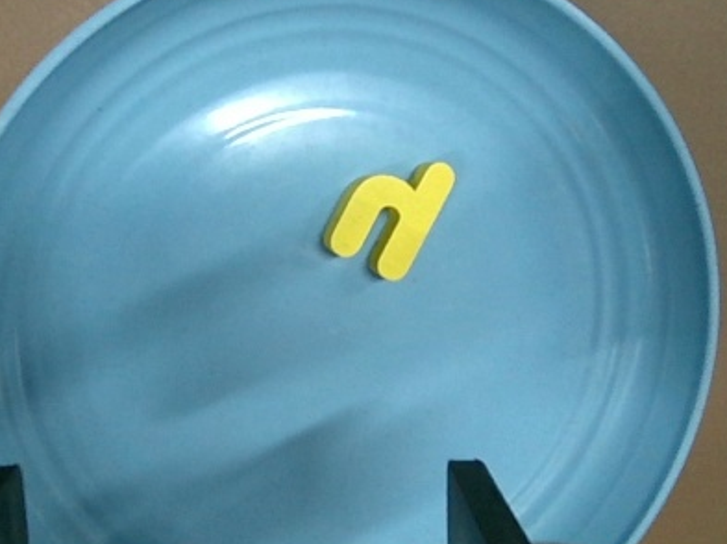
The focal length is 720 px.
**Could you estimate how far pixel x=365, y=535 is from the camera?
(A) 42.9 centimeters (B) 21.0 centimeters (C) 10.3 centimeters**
B

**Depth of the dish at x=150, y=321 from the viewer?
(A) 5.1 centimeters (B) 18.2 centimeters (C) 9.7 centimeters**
B

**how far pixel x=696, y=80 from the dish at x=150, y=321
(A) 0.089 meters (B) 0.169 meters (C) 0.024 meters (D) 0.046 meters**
B

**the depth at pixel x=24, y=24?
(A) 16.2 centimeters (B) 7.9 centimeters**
A

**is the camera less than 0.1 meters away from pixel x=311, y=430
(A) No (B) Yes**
A

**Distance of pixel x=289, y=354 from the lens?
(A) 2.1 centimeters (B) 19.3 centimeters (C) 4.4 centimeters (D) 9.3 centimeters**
B

